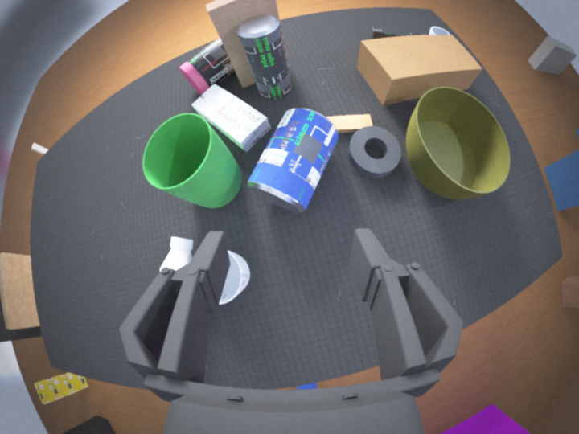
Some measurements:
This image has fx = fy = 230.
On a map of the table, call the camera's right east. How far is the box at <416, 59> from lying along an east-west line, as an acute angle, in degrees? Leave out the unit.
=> 19
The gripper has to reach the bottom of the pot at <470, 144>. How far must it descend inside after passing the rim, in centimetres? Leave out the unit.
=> 7.0
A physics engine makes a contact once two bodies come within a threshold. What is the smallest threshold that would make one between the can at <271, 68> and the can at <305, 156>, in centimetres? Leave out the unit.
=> 6.3
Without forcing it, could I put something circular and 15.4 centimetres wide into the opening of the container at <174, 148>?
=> No.
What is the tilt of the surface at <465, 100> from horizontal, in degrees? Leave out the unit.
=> 89
